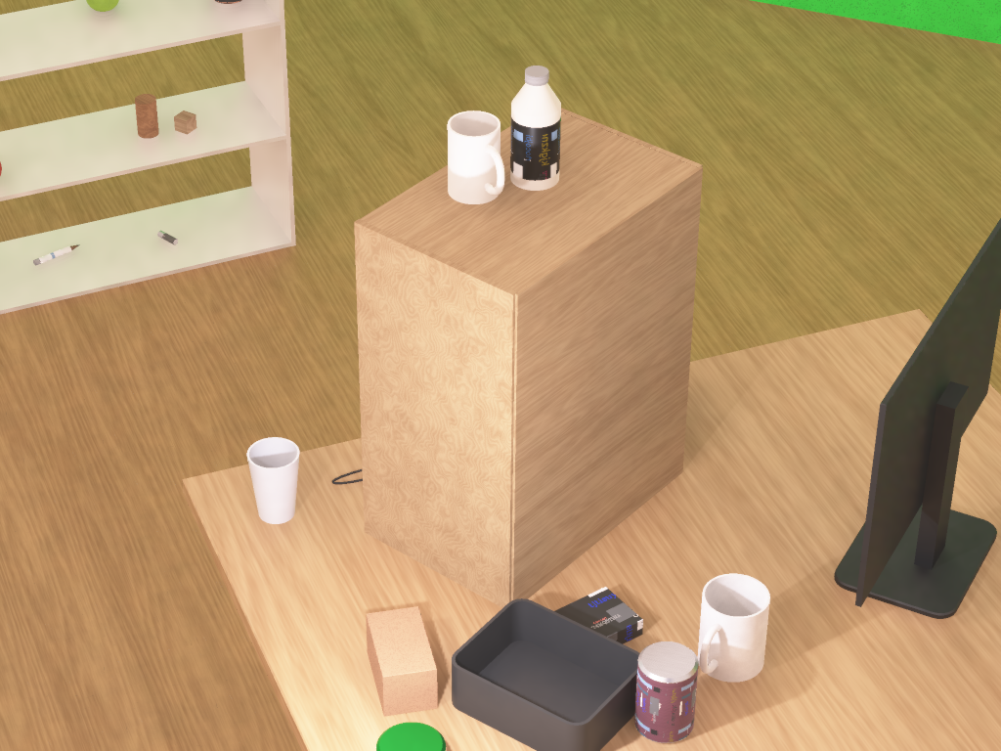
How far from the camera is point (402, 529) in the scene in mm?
3265

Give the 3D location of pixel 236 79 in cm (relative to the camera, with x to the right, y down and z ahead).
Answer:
(-62.9, -70.3, 575.8)

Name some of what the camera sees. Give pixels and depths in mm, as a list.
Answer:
- cup [275, 477]: 3279 mm
- can [666, 691]: 2943 mm

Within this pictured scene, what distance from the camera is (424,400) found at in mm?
3104

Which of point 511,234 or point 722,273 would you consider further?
point 722,273

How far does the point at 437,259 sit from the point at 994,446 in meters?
0.98

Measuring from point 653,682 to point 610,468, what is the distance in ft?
1.33

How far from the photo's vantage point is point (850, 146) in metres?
5.53

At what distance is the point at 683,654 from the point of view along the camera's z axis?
296.9cm

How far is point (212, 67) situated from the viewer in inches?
228.51

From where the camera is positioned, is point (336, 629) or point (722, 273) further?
point (722, 273)

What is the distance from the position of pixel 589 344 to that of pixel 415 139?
2523 mm

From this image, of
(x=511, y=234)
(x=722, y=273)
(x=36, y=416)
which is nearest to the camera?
(x=511, y=234)

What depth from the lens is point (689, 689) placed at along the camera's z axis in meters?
2.96

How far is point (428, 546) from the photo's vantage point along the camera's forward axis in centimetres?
324.4

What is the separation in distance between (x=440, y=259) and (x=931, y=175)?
8.838 feet

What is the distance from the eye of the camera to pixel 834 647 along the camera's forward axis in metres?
3.14

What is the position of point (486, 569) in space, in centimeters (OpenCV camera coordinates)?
(-1.9, 25.5, 318.5)
